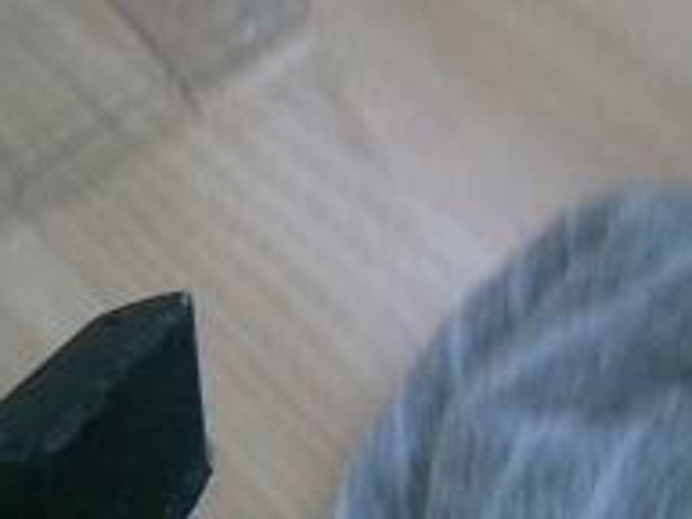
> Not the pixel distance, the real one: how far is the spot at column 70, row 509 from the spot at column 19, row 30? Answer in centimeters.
They're about 23.5 cm apart.
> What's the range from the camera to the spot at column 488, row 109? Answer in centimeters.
It's 22.6 cm away.
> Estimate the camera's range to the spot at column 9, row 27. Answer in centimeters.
27.0 cm, roughly.
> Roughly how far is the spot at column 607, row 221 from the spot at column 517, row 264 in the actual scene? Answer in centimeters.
~2.7 cm
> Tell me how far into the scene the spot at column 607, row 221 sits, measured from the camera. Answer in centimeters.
Somewhere near 20.1 cm.
